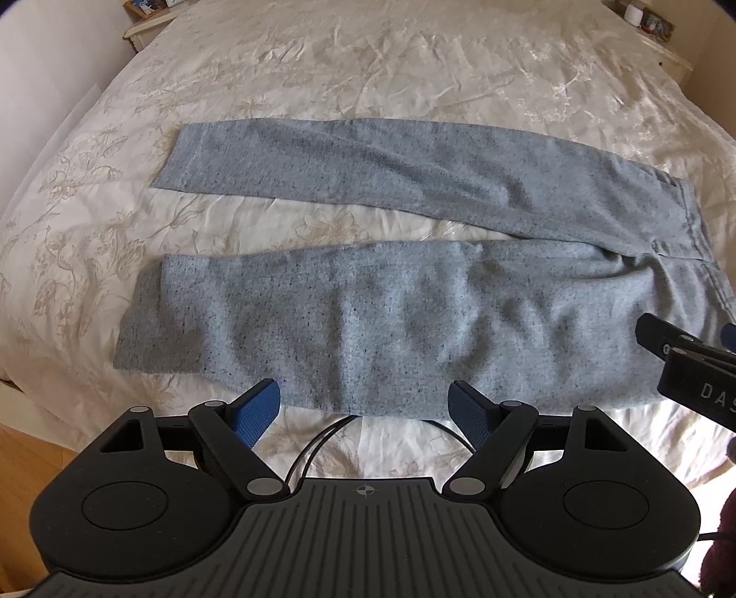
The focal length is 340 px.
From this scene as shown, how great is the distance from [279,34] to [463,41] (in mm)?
392

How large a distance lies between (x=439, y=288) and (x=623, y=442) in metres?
0.280

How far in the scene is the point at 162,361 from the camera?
0.320m

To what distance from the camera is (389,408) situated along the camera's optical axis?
0.995 ft

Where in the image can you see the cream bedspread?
(321, 83)

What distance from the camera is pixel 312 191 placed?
39.2 cm

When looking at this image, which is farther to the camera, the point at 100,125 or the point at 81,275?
the point at 100,125

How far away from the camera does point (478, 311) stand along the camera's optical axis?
1.088 feet

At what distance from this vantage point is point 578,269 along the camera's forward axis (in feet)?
1.118

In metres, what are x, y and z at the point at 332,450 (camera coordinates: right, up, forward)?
(-0.029, -0.128, 0.298)

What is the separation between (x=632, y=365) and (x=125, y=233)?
0.663m

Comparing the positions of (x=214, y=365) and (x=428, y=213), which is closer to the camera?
(x=214, y=365)

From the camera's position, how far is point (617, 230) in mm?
356

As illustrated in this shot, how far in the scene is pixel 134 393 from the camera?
1.024 ft

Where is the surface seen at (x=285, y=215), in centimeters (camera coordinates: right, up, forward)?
(-9.0, 11.0, 38.2)

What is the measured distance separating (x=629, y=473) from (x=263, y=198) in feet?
1.384

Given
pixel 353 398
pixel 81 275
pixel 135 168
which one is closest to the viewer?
pixel 353 398

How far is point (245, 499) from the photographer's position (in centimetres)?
5.8
